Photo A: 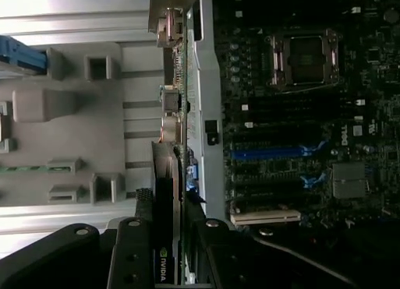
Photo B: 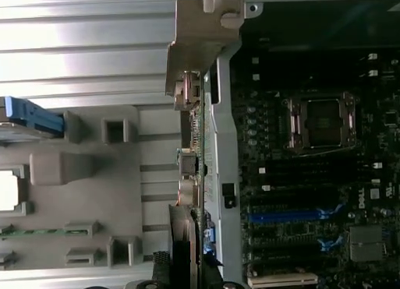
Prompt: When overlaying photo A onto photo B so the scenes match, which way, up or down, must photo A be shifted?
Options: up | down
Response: down

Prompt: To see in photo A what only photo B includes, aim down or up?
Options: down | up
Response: up

